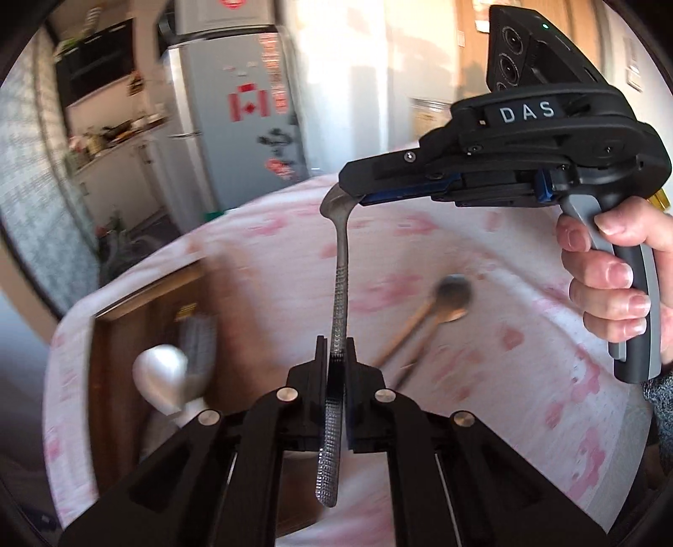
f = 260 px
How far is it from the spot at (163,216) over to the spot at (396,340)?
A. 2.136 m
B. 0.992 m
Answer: A.
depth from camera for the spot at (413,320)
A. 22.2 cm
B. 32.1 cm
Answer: A.
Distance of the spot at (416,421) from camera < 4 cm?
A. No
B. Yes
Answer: A.
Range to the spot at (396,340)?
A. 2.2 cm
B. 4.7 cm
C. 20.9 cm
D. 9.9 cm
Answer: C.
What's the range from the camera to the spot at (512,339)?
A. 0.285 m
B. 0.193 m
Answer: B.
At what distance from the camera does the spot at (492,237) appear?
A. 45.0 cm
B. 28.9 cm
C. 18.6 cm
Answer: B.
